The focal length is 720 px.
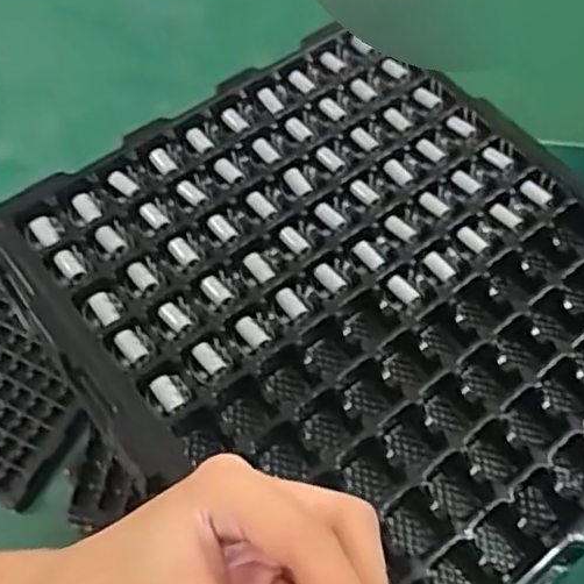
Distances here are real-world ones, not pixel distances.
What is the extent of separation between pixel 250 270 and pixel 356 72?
19.5 centimetres

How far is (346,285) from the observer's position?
0.476 meters

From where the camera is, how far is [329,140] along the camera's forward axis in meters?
0.531

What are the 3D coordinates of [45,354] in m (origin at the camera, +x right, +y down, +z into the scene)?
(-0.426, 0.107, 1.258)

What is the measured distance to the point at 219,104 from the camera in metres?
0.540

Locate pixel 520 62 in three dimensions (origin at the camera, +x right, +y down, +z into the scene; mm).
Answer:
(620, -624, 1951)

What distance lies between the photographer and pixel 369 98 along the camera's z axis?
0.564 m

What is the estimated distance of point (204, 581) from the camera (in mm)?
226

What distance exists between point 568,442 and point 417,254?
5.99 inches

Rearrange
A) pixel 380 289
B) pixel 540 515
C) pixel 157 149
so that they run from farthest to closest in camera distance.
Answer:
pixel 157 149 → pixel 380 289 → pixel 540 515

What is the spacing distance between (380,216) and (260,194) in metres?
0.086

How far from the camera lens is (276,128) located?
0.534m

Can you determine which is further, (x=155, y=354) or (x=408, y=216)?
(x=408, y=216)

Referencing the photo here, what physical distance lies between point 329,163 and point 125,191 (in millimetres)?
149

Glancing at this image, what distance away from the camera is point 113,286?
0.466m

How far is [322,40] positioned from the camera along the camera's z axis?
572mm

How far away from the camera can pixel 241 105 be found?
54.6 cm

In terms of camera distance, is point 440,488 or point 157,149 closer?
point 440,488

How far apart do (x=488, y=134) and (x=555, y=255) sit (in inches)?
4.37

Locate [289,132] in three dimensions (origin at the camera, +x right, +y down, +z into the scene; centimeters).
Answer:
(-0.2, -12.0, 54.1)

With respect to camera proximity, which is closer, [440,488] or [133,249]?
[440,488]

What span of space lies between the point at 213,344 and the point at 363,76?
10.09 inches

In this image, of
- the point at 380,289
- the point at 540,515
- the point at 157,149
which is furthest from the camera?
the point at 157,149
